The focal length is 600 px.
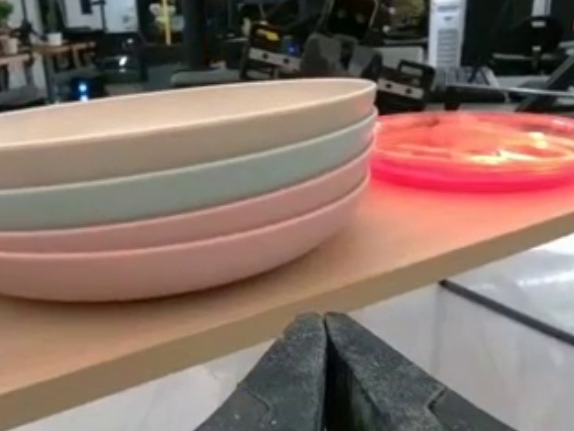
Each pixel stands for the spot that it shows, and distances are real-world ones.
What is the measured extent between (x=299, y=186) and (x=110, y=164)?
60 millimetres

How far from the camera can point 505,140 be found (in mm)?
402

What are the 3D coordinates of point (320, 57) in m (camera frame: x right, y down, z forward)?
(0.029, -0.141, 0.541)

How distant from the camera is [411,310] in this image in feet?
1.670

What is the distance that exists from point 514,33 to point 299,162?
12.801ft

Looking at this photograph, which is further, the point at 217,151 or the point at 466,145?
the point at 466,145

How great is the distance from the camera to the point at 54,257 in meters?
0.172

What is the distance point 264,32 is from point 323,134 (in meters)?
0.405

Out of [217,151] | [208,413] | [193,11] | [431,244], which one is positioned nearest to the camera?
[217,151]

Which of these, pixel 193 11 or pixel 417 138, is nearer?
pixel 417 138

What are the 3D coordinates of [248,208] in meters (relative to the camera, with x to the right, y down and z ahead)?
(-0.012, -0.002, 0.182)

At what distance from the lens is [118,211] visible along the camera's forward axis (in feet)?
0.554

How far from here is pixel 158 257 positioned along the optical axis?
176mm

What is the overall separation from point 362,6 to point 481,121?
216 millimetres

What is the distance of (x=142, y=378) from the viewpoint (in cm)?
17.4

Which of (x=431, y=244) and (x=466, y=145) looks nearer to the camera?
(x=431, y=244)

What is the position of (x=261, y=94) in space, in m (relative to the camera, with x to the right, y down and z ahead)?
(-0.015, -0.066, 0.330)

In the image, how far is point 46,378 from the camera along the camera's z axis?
0.522 feet

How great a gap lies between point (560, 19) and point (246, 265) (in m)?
3.920

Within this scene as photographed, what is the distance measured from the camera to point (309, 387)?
75 mm

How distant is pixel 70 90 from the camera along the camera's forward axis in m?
4.696

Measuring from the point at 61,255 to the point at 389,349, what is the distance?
11.7 cm

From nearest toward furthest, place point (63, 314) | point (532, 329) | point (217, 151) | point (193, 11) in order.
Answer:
point (217, 151) < point (63, 314) < point (532, 329) < point (193, 11)
